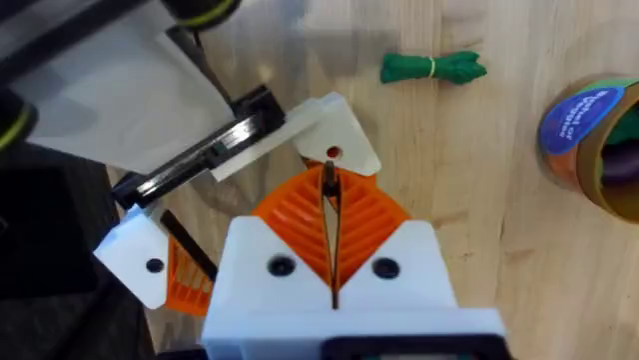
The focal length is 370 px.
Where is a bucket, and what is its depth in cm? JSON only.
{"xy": [589, 125], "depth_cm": 33.6}
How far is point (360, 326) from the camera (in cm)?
10.9
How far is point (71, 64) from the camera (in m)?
0.104
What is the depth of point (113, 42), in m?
0.107
